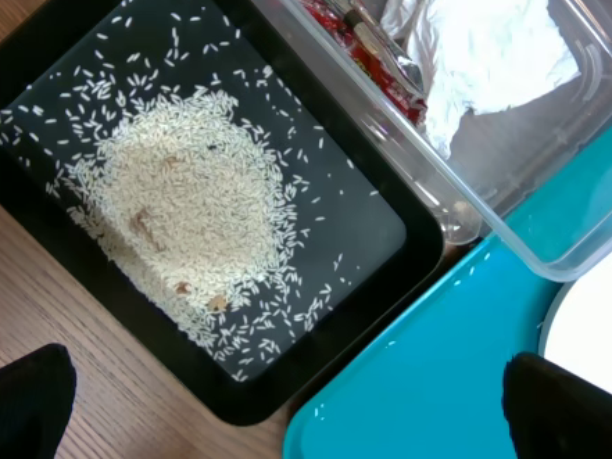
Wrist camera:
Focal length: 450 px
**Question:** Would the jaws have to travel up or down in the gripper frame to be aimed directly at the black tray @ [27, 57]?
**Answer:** up

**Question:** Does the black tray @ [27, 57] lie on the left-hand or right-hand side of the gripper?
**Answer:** left

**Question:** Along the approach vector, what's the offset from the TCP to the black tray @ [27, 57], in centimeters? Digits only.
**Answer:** 21.4

